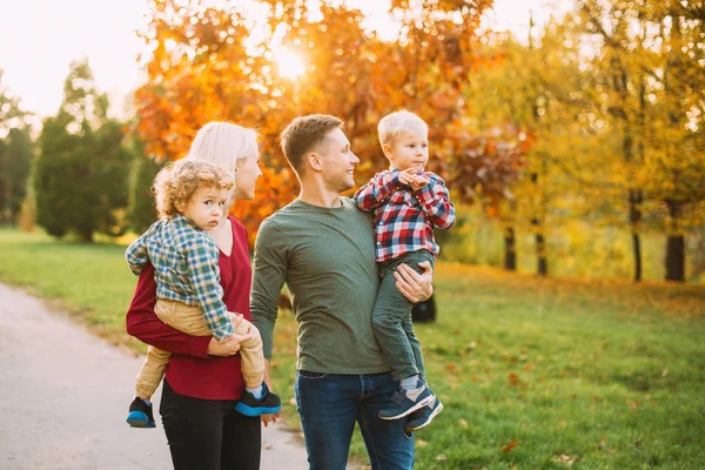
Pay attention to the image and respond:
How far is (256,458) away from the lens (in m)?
2.65

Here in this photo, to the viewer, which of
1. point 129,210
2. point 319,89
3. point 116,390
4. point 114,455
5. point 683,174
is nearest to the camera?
point 114,455

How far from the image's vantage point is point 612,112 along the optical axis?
15492mm

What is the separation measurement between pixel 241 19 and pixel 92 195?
2574 centimetres

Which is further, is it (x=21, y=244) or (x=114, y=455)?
(x=21, y=244)

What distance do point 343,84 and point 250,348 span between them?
505 cm

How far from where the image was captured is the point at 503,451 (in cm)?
498

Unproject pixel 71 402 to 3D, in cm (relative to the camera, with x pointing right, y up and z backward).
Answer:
(-239, -142, -578)

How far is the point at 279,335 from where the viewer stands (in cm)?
943

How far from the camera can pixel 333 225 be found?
281 centimetres

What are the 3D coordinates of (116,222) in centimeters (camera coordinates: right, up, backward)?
(-1116, 58, -3219)

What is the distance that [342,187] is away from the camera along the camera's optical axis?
111 inches

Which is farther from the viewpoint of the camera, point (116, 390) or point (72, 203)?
point (72, 203)

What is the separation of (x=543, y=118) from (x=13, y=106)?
5423 cm

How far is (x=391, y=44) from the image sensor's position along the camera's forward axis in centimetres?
770

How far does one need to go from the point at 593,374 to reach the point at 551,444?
2843 millimetres

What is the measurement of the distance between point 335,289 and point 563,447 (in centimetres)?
322

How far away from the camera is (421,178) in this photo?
114 inches

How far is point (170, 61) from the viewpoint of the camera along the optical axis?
25.3 feet

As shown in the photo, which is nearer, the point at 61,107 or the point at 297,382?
the point at 297,382

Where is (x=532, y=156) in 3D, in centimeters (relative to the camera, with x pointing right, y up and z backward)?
(475, 206, -1791)

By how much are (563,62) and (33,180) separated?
964 inches

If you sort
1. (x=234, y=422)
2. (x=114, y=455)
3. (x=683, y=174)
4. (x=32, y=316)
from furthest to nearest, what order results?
(x=683, y=174), (x=32, y=316), (x=114, y=455), (x=234, y=422)
